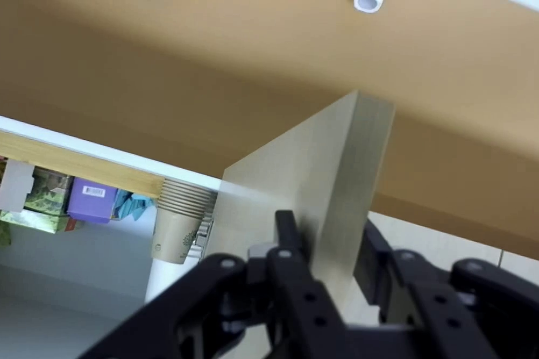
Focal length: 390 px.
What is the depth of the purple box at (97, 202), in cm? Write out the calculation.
Real span ≈ 7.0 cm
Edges: (70, 196), (113, 206)
Span in the image = √((113 − 70)² + (206 − 196)²) = 44 px
Distance from the camera = focal length × real span ÷ span in the image = 390 × 7.0 ÷ 44 = 62.0 cm
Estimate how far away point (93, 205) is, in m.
0.65
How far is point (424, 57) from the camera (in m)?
0.94
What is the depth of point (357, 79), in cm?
90.7
